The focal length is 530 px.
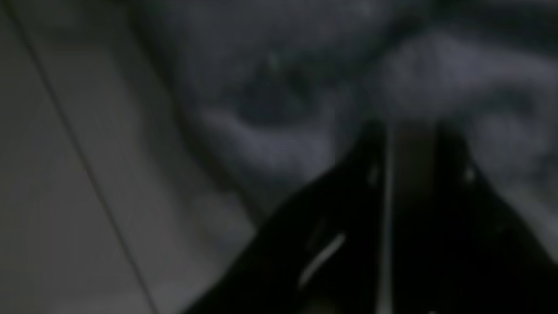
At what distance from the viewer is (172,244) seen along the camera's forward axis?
154 mm

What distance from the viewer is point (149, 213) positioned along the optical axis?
0.507ft

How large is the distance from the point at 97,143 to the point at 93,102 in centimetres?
1.1

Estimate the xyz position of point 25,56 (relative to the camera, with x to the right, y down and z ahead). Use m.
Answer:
(-0.062, -0.025, 0.155)

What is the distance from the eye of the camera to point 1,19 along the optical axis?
0.511 ft

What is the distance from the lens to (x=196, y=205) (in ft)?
0.51

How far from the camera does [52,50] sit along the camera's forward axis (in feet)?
0.51

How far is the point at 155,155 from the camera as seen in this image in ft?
0.51

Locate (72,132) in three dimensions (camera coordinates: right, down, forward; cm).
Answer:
(-5.2, -0.6, 15.5)

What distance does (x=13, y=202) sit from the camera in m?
0.15

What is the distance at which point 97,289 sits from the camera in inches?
6.03

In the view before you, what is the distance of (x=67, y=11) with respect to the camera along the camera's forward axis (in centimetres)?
15.7

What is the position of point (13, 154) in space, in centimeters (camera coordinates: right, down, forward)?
(-6.5, 0.0, 15.4)

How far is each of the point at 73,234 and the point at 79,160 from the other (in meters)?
0.02

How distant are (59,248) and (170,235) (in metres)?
0.03

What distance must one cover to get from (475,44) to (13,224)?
132mm
